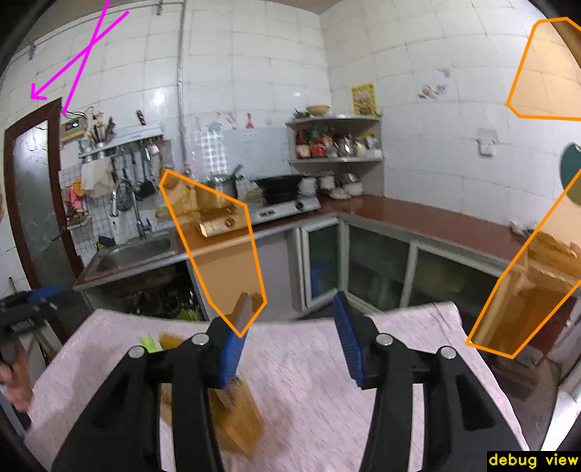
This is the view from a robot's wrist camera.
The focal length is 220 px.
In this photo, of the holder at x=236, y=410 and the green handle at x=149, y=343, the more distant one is the green handle.
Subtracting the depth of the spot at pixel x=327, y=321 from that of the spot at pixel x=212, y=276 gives 580 mm.
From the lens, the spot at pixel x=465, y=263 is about 725 mm away.
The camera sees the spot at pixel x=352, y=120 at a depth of 1508 mm.
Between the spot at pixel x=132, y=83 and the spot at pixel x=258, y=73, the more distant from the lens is the spot at pixel x=258, y=73.
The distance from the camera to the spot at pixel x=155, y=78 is 1008 mm.
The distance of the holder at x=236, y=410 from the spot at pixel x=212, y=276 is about 946 mm.
